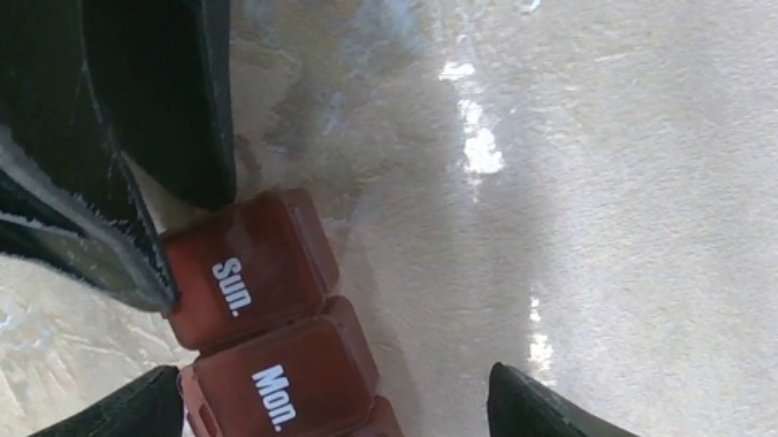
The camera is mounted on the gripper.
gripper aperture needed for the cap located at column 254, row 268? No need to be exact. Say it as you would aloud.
Four centimetres
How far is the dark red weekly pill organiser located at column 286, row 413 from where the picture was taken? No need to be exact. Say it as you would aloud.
Fifteen centimetres
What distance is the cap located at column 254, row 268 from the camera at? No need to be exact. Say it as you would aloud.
Fourteen centimetres
